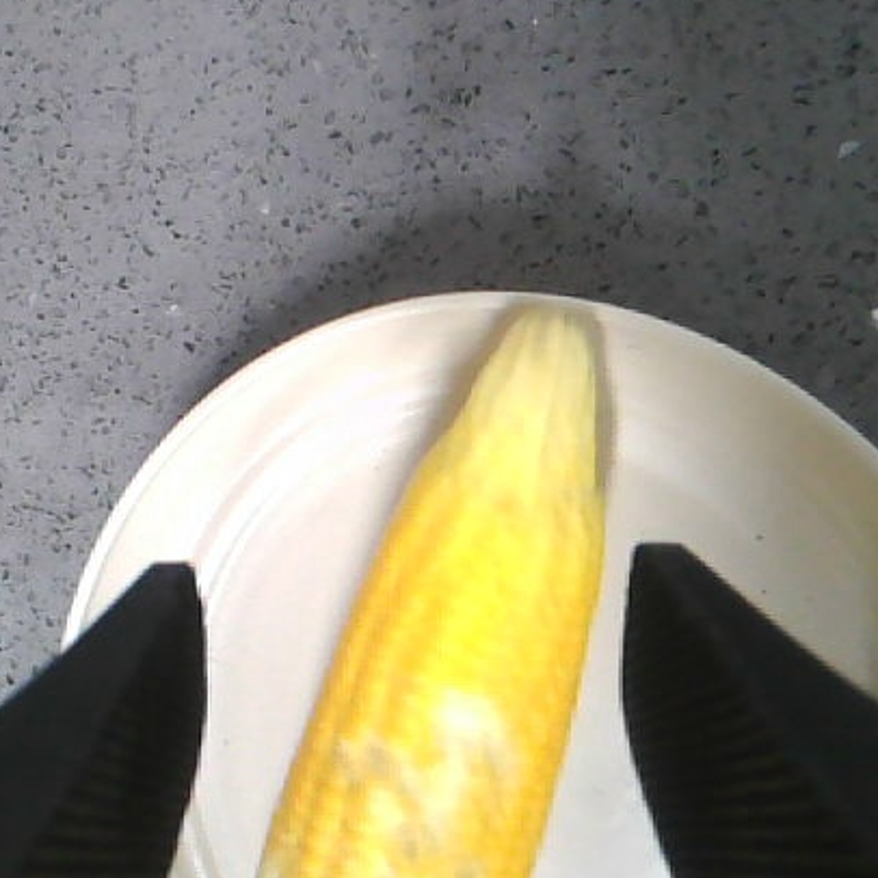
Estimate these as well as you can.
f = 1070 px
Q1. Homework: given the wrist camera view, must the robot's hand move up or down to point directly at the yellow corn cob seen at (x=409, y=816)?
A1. Down

